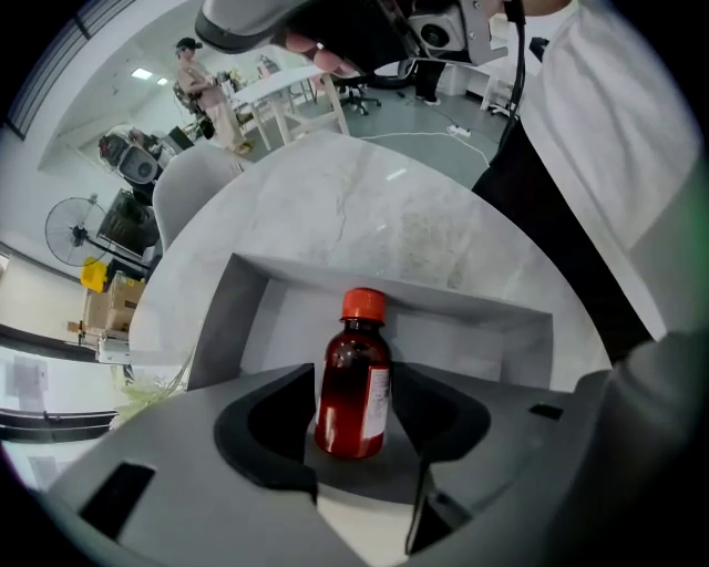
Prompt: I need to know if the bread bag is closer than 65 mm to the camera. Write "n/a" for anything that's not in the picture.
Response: n/a

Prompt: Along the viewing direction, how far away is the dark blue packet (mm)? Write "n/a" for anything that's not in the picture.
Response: n/a

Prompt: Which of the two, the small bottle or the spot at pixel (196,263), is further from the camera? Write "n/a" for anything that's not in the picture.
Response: spot at pixel (196,263)

